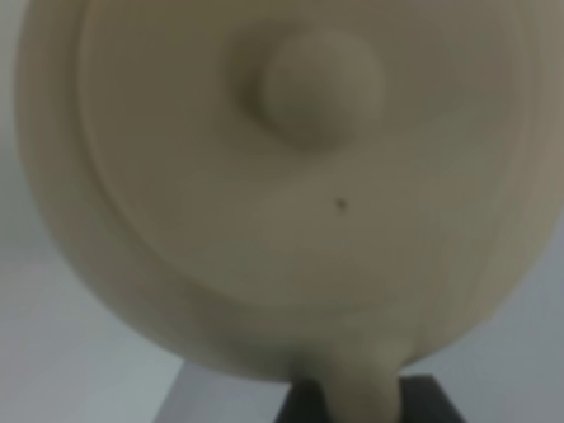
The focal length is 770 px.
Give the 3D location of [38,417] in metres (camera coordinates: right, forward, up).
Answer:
(-0.087, 0.285, -0.074)

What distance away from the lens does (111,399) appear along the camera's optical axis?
0.319 metres

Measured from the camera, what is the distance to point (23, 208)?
23.5cm

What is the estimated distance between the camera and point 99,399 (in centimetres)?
31.2

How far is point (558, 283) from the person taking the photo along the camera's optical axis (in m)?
0.297

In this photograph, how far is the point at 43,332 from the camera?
0.268m

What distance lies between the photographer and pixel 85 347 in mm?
290

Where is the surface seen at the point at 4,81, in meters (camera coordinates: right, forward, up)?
(-0.072, 0.209, 0.034)

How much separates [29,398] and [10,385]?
0.014m

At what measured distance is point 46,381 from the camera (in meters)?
0.280

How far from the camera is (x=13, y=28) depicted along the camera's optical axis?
20.4 centimetres
